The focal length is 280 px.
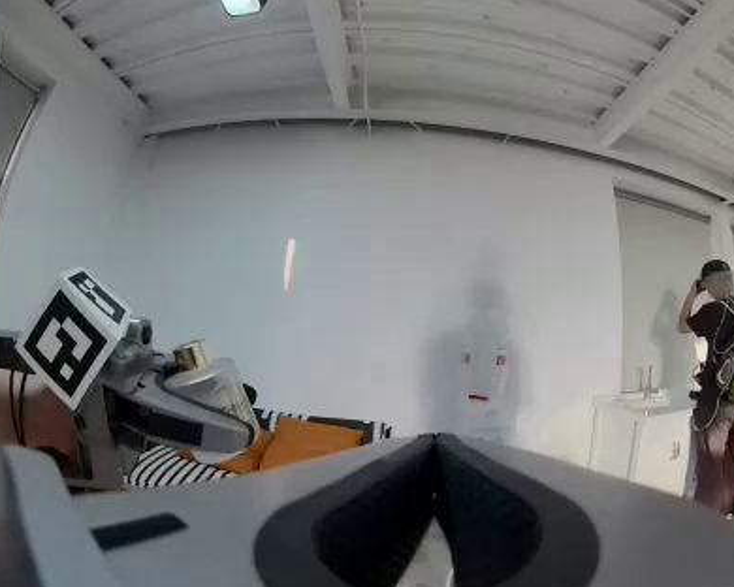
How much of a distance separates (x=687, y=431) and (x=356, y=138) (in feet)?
10.416

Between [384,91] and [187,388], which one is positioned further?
[384,91]

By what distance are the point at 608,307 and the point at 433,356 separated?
1.385 meters

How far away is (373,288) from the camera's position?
6.193 feet

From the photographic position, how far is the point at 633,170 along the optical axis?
1.727 m

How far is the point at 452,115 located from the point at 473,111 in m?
0.168

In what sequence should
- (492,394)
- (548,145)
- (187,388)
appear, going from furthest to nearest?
(548,145)
(492,394)
(187,388)

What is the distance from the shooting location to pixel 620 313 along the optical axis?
1601mm

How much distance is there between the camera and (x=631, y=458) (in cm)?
110.0

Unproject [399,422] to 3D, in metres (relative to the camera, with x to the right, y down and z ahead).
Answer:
(0.190, 0.837, 1.748)

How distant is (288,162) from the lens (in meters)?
2.120

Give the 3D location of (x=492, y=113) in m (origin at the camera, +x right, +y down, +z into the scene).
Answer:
(0.874, -1.367, 1.784)

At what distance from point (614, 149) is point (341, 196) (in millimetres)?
2199

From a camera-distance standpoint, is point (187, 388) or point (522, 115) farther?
point (522, 115)

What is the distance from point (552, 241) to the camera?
174.9 cm

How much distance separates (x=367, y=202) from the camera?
1.979 m

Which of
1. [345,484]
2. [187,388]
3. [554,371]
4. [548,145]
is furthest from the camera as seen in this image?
[548,145]

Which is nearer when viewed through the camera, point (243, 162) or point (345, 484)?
point (345, 484)

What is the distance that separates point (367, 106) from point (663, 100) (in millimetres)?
2200

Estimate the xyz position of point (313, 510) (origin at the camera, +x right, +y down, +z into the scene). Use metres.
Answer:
(-0.015, 0.052, 0.060)

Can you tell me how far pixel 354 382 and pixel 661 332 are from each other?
2642mm

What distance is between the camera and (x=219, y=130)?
2.275 meters

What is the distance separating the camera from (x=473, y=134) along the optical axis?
1947 mm
